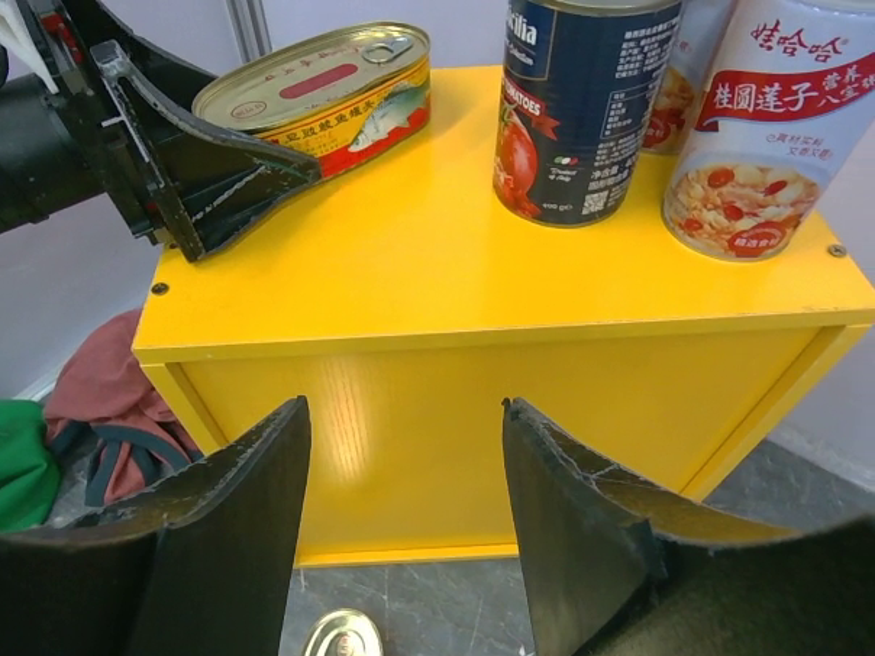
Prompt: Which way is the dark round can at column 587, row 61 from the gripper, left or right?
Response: right

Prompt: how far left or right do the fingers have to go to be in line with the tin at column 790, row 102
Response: right: 5.7 inches

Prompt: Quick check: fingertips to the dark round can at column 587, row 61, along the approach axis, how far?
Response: 5.9 inches

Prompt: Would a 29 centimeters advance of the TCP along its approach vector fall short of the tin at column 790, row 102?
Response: no

